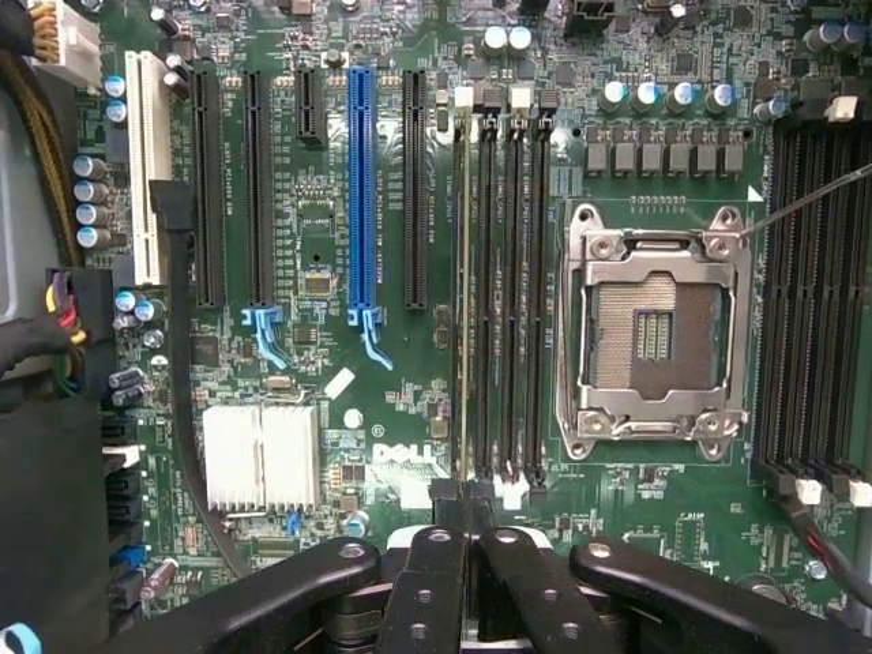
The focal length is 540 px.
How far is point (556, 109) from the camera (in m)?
0.19
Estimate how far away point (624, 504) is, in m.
0.22
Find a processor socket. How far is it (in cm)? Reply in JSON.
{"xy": [656, 303], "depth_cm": 21.2}
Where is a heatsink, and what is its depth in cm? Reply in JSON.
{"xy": [259, 448], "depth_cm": 21.7}
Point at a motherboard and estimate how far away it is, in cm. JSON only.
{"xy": [480, 259], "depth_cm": 21.2}
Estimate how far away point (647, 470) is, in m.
0.22
